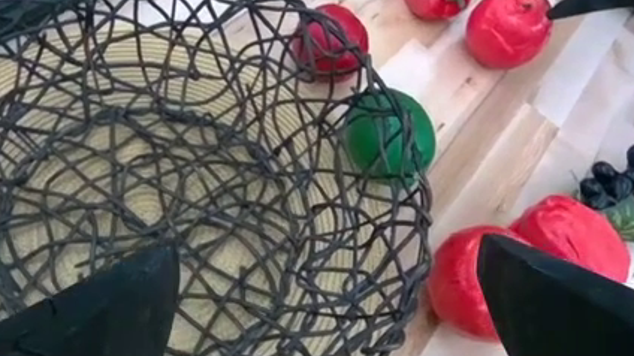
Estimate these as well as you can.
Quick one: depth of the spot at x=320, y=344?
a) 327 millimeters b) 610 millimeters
a
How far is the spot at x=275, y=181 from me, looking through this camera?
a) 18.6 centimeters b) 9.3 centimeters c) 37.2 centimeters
c
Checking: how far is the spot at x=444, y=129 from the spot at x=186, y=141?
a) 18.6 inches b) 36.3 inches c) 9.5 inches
c
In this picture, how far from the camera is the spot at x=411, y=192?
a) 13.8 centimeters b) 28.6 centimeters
b
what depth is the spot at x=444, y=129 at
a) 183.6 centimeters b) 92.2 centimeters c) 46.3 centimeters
c
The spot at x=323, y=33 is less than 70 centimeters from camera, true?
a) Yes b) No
a
